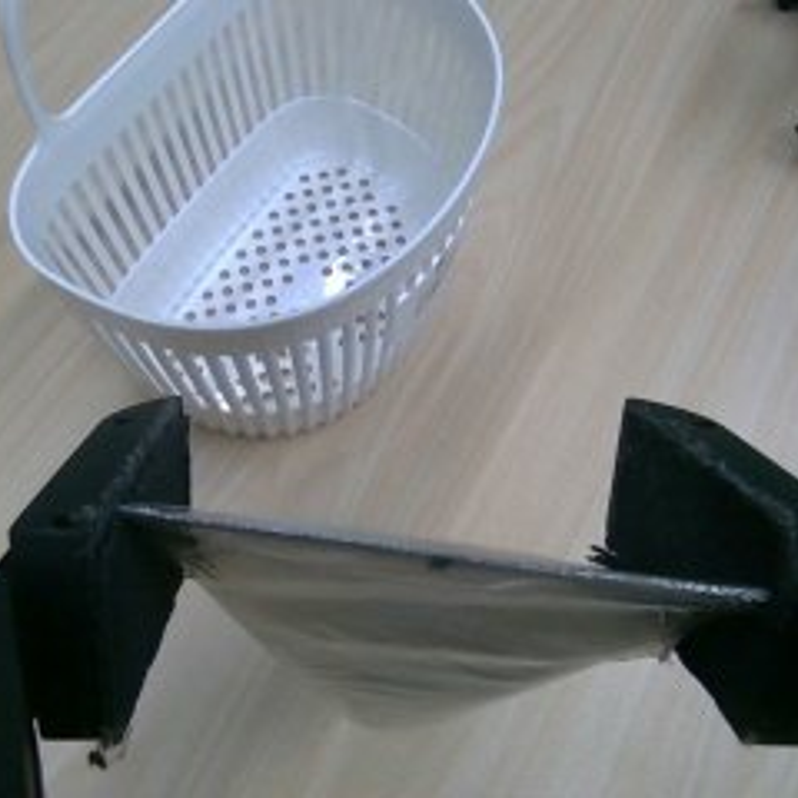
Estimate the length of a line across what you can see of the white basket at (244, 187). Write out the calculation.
True span ≈ 12.8 cm
Edge pixels: (11, 217), (463, 217)
Span in pixels = 463 - 11 = 452 px
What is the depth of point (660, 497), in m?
0.091
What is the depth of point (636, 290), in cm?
30.1
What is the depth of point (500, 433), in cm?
27.7
